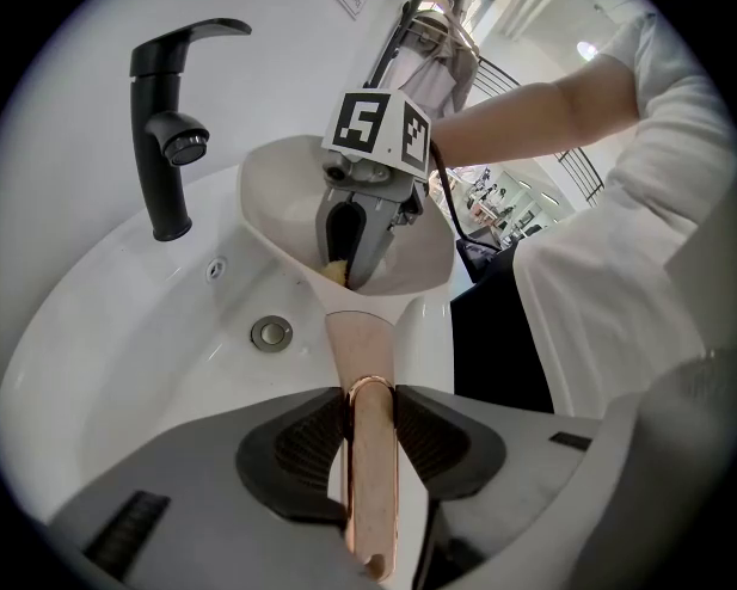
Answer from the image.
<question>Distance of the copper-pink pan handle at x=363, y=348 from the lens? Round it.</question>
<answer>11 cm</answer>
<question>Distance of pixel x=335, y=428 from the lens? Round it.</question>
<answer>8 cm</answer>
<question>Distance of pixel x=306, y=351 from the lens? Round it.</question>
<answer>23 cm</answer>
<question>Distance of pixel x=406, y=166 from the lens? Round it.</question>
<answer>13 cm</answer>
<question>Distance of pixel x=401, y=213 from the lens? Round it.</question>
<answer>17 cm</answer>
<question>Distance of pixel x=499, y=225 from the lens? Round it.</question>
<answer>359 cm</answer>
